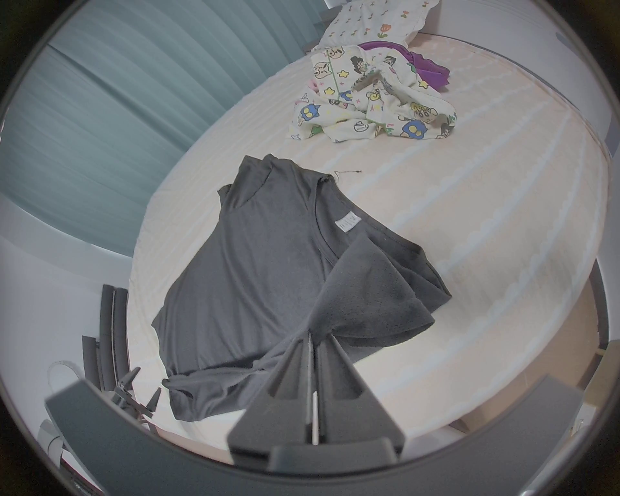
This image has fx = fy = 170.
- Does pixel (356, 122) fall at a range of less than 10 centimeters from the camera?
= no
- Does pixel (170, 198) fall at a range of less than 110 centimeters from the camera?
= yes
- Does pixel (302, 251) fall at a range of less than 30 centimeters from the camera?
= yes
- Does pixel (351, 145) fall at a range of less than 47 centimeters from the camera?
= yes
- Does pixel (188, 146) fall at a range of less than 200 centimeters from the camera?
= yes
- Does pixel (428, 228) fall at a range of less than 40 centimeters from the camera?
= yes
- How far does pixel (350, 149) lie from the point of view of this shot, in centimeters? Number only.
= 25.9
- Measure the straight-line distance from pixel (356, 122) to pixel (428, 228). Report lengths in centimeters. Number only.
= 21.6
